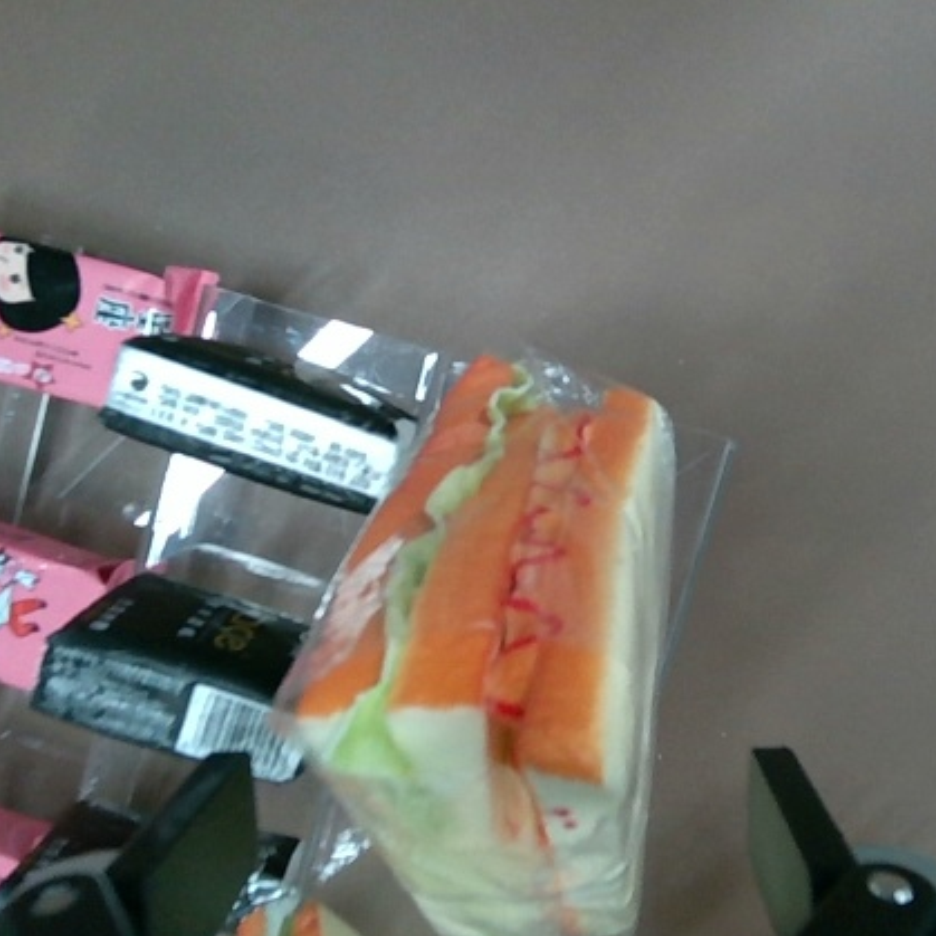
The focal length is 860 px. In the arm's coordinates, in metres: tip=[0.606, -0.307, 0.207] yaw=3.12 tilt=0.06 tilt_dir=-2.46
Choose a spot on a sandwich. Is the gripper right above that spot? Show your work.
Sandwich: at (510, 664)
Going straight down, the gripper lands at: (509, 759)
Gap right in the image ≈ 0.002 m
Gap up in the image ≈ 0.029 m
Image right, in the arm's axes = (cos(yaw), sin(yaw)) = (cos(3.12), sin(3.12)) = (-1.000, 0.022)
Image up, in the arm's axes = (-sin(yaw), cos(yaw)) = (-0.022, -1.000)
Move = gap right · image right + gap up · image up = 0.002 · (-1.000, 0.022) + 0.029 · (-0.022, -1.000) = (-0.003, -0.029) m
Goal = tip + move = (0.606, -0.307) + (-0.003, -0.029) = (0.603, -0.336) m
Distance to move = √((-0.003)² + (-0.029)²) = 0.029 m
Lined up (within 0.02 m)? 0.029 ≥ 0.02, so no
